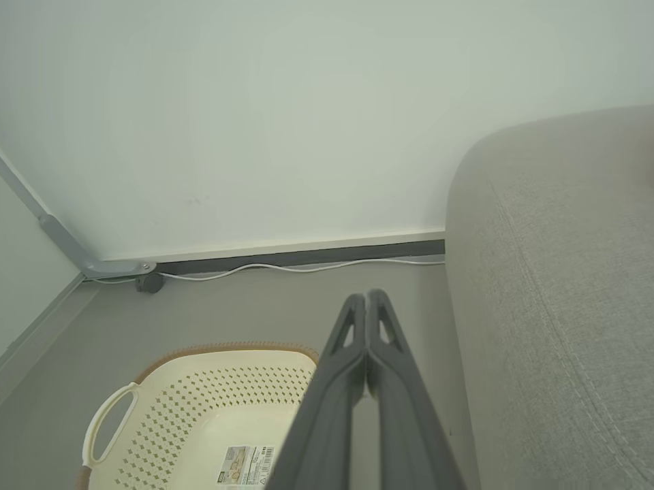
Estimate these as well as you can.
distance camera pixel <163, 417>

518 mm, roughly.

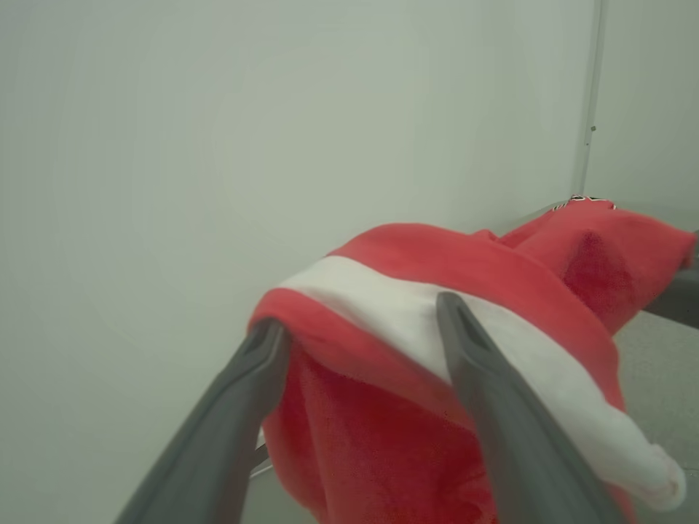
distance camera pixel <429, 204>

894 mm, roughly.

